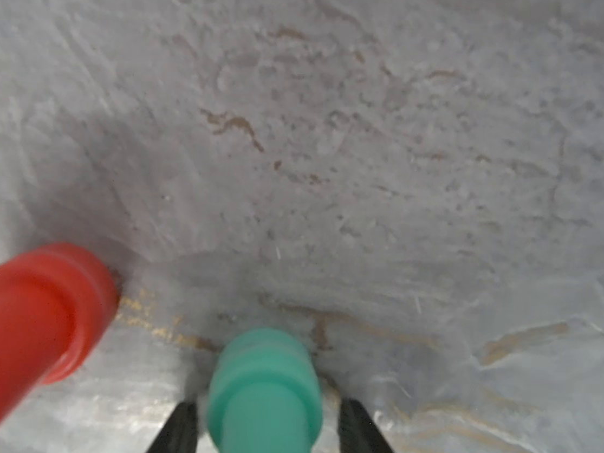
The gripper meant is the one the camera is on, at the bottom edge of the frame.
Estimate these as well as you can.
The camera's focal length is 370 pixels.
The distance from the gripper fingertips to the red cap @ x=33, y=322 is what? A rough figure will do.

Around 6 cm.

